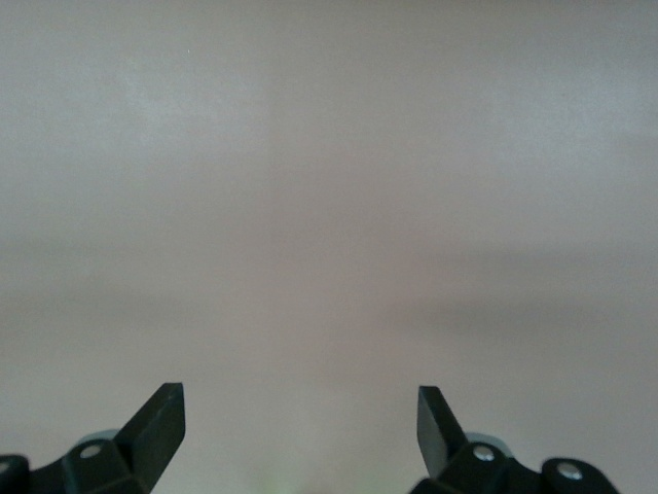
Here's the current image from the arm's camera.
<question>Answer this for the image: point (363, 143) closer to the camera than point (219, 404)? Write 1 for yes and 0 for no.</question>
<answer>1</answer>
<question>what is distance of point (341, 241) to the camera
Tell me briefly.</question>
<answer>Somewhere near 56.9 centimeters.</answer>
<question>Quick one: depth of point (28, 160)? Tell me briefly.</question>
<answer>Maybe 55.1 centimeters.</answer>
